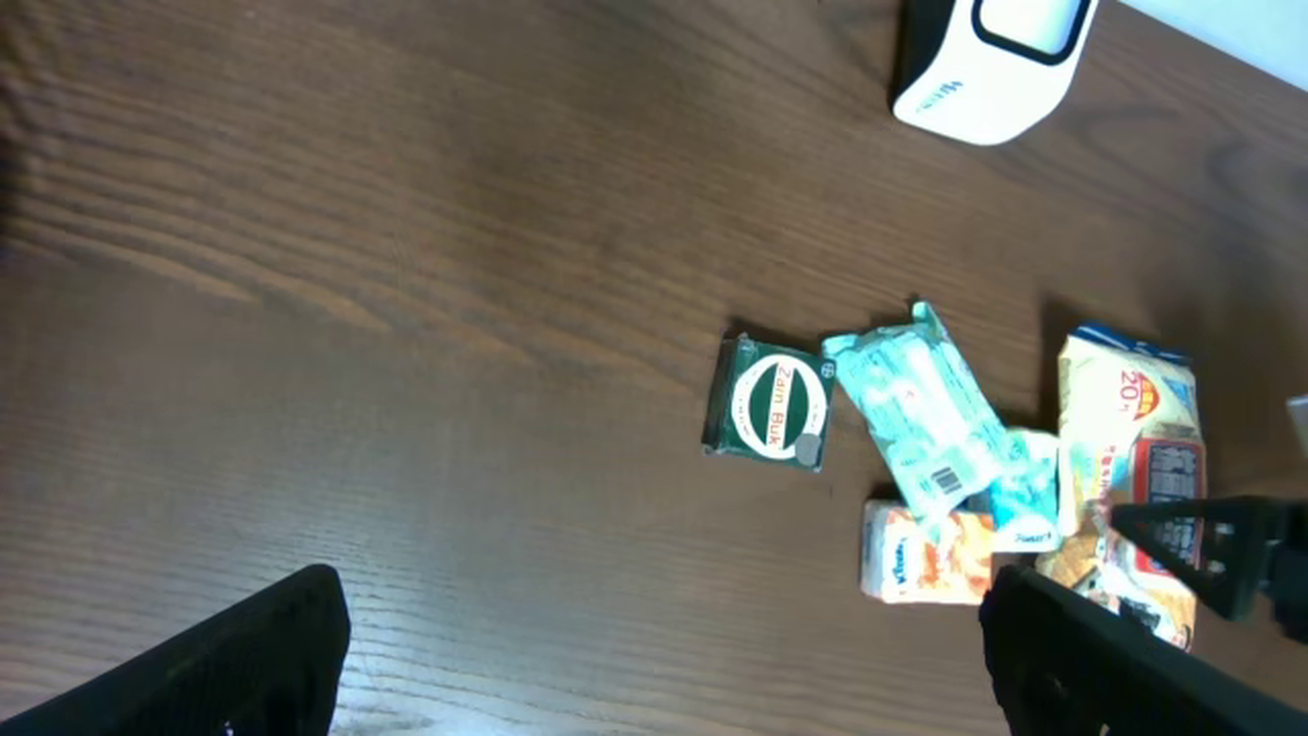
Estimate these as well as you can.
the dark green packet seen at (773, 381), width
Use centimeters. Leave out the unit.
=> 6.4
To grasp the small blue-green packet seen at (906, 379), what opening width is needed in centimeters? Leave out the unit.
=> 6.6
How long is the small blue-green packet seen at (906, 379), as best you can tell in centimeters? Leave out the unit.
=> 10.5
